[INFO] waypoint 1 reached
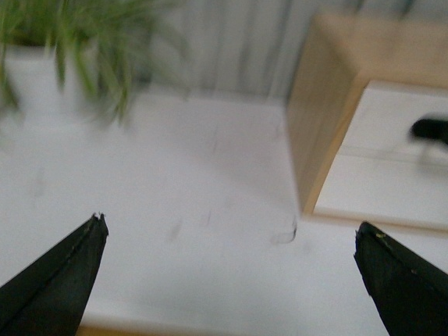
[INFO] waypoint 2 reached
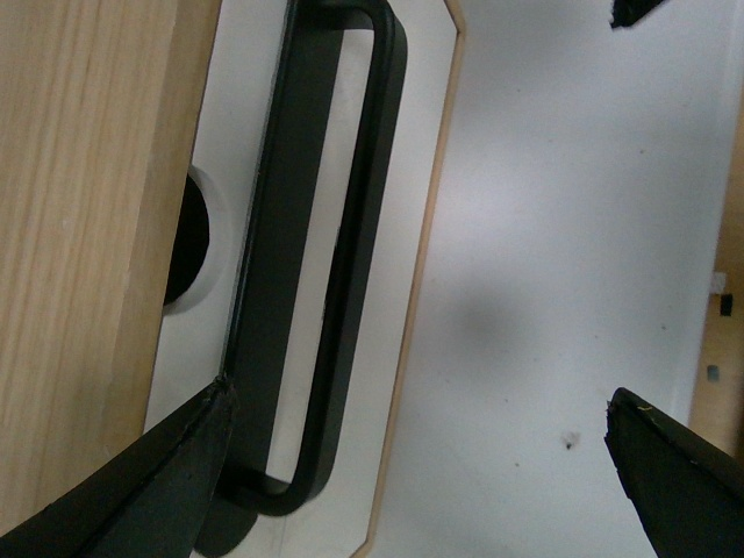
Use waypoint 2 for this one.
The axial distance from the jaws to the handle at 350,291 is 5 cm.
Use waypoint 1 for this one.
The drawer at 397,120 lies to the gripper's right.
